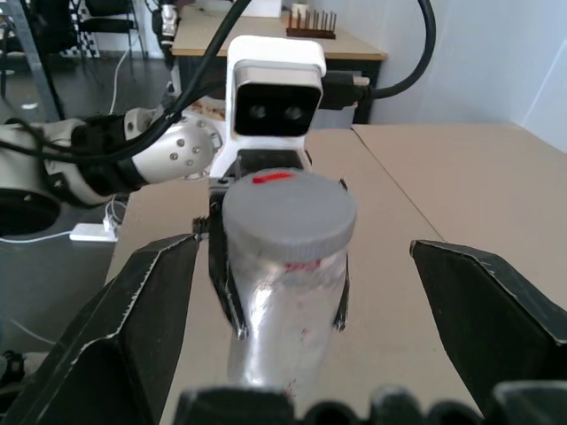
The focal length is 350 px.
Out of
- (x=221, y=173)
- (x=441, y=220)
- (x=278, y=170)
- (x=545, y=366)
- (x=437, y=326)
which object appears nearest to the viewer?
(x=545, y=366)

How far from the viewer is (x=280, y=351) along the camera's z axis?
0.13 meters

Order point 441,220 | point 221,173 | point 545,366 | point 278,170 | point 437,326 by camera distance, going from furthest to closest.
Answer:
point 441,220 → point 221,173 → point 278,170 → point 437,326 → point 545,366

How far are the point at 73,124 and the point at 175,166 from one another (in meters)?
0.08

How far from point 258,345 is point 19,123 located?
24.0cm

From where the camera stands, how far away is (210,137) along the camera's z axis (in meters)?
0.25

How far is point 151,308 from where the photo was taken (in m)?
0.07

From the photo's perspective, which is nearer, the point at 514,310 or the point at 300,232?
the point at 514,310

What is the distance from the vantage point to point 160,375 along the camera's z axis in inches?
2.84

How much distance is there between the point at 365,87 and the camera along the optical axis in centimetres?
18.4

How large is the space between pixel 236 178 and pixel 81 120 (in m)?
0.14

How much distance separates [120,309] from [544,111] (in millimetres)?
944

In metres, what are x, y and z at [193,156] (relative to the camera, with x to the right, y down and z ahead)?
(-0.062, -0.041, 0.255)

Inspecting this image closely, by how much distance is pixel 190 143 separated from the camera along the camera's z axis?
0.25 metres

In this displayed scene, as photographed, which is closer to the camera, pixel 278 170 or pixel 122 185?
pixel 278 170

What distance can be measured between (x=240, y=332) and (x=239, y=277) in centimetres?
2.5

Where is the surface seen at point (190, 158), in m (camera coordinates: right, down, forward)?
(-0.064, -0.039, 0.255)

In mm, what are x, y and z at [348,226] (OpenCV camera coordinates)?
(22, 4, 113)

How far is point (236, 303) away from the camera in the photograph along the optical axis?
5.15 inches

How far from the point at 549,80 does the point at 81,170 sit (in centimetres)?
89.8

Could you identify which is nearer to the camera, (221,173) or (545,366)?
(545,366)

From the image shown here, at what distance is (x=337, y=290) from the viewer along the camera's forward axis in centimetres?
13.2

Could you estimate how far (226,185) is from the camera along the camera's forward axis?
0.20 m
